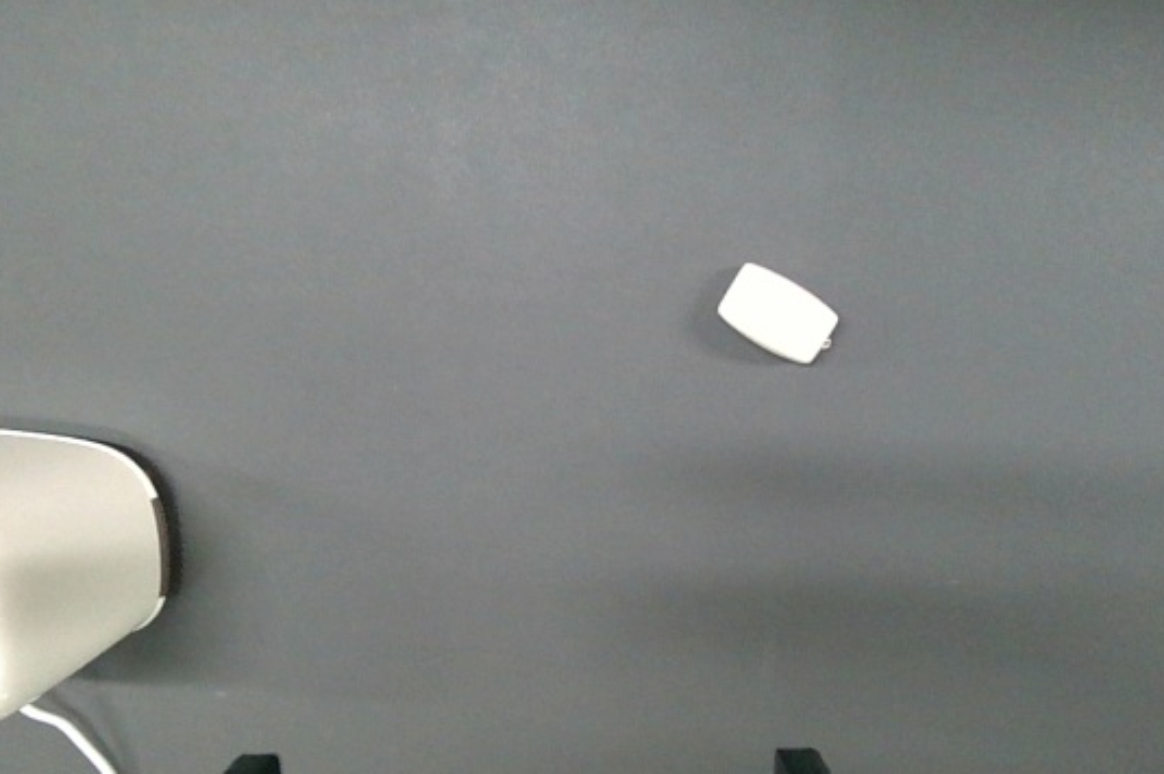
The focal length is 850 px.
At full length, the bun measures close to 6.7 cm.
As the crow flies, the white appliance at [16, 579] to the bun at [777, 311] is 42.6 cm.
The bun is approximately 4.1 cm in width.
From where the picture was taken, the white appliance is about 42.6 cm away.
